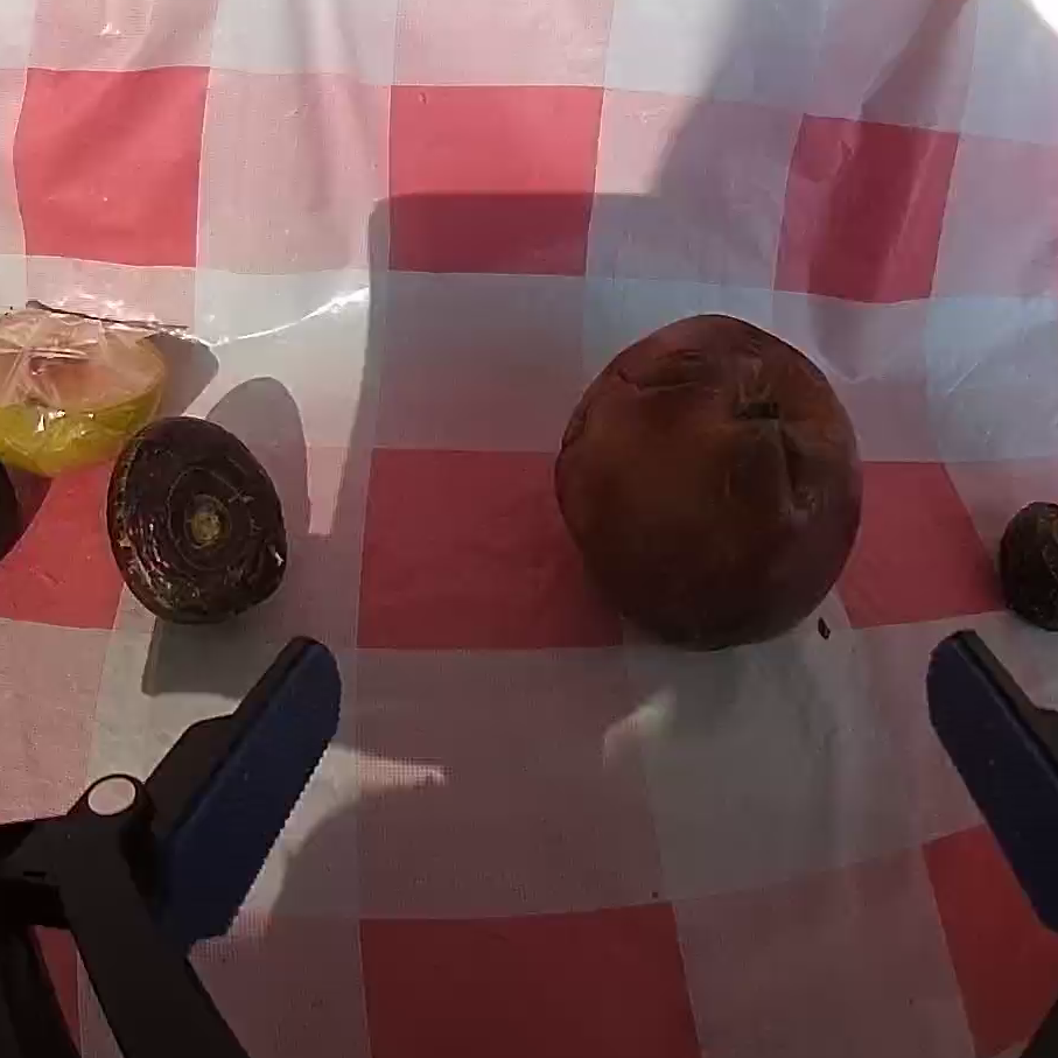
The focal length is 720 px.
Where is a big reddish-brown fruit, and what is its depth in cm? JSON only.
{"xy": [710, 481], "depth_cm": 12.1}
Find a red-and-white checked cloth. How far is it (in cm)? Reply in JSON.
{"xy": [524, 26], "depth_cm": 15.4}
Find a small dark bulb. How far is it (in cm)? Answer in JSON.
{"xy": [1055, 565], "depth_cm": 17.0}
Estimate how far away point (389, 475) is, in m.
0.168
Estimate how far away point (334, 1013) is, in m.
0.085
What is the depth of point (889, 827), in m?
0.131
